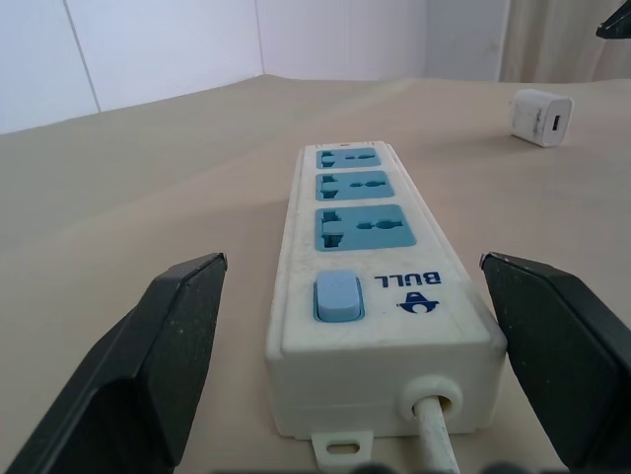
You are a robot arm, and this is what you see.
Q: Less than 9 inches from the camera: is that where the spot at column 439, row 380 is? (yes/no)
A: Yes.
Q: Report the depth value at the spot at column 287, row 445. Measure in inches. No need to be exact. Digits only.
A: 4
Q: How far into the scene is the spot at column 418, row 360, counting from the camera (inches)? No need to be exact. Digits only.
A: 3
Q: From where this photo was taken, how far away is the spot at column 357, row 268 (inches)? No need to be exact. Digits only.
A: 5
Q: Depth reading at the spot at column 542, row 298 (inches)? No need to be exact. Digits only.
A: 3
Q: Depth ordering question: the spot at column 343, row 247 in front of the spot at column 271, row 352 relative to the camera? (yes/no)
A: No.
